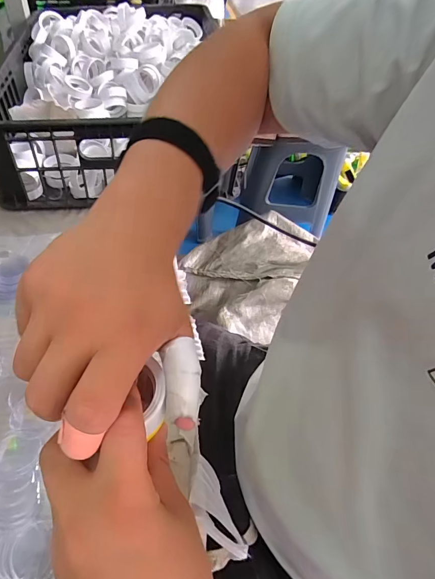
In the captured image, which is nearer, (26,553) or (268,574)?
(26,553)

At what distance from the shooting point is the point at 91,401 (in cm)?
13.0

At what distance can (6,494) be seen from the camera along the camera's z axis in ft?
0.839

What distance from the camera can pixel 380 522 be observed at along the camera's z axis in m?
0.224

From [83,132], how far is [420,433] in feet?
1.552

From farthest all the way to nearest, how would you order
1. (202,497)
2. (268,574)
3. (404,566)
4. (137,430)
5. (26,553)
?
(268,574) > (202,497) > (26,553) > (404,566) > (137,430)

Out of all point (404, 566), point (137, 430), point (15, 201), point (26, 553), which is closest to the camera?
point (137, 430)

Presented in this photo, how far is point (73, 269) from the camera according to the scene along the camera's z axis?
16.1 centimetres

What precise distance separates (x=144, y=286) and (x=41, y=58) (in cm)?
70.3

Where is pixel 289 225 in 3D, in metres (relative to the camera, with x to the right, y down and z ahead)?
(0.232, -0.219, 1.349)

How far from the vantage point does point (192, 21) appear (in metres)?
0.817

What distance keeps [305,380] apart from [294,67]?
236 mm

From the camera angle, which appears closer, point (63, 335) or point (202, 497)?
point (63, 335)

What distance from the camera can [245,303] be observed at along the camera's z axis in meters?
1.141

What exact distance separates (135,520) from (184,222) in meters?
0.166

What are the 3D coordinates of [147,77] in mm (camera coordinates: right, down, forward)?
(-146, -401, 674)

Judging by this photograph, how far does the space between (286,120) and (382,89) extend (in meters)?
0.068

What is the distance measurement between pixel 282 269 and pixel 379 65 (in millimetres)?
1037

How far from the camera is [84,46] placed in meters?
0.681

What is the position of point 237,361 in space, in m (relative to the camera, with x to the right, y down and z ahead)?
(0.020, 0.109, 0.512)

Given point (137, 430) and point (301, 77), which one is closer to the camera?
point (137, 430)

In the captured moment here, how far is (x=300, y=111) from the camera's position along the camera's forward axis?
0.952 ft

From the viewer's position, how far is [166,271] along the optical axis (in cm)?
19.7
